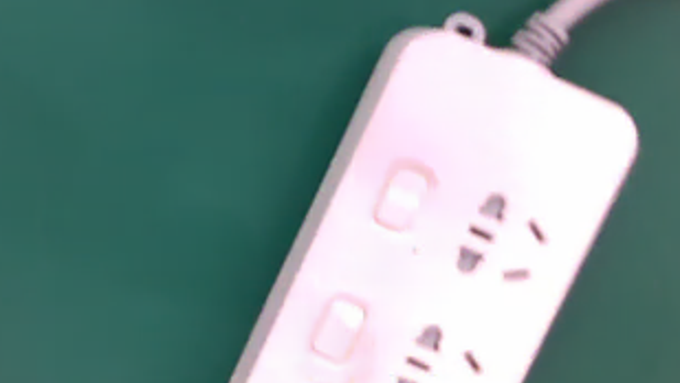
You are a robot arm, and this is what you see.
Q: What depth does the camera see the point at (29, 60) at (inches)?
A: 11.2 inches
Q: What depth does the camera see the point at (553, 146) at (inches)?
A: 11.3 inches
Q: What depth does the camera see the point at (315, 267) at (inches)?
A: 11.1 inches
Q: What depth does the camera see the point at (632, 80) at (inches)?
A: 12.4 inches
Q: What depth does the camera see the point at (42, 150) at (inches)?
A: 11.4 inches
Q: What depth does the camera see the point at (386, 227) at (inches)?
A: 11.1 inches
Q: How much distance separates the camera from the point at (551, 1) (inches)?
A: 12.1 inches
